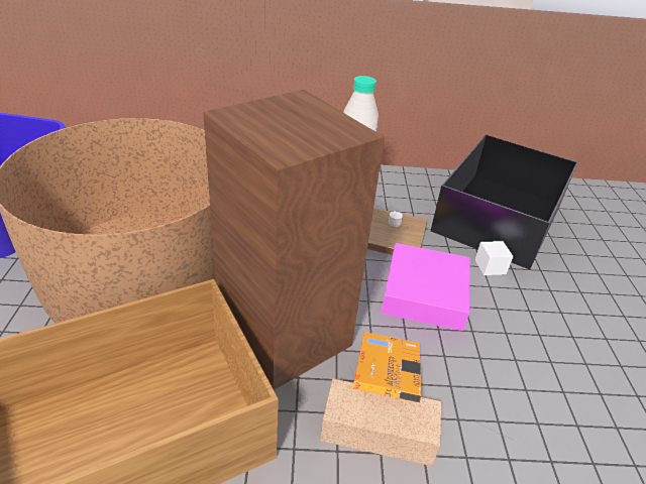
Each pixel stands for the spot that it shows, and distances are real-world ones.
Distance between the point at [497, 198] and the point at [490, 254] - 19.0 centimeters
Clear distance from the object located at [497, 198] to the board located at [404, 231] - 0.7 centimeters
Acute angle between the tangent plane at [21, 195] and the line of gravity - 1°
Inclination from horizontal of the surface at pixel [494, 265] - 90°
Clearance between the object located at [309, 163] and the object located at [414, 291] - 5.8 centimeters
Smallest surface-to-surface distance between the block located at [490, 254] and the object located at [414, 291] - 2.5 centimeters
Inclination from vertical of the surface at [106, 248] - 0°
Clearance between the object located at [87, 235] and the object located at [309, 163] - 1.2 centimeters
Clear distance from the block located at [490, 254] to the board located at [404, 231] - 7.1 centimeters
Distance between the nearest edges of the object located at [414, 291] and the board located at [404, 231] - 0.9 centimeters
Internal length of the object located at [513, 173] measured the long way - 18.4 centimeters
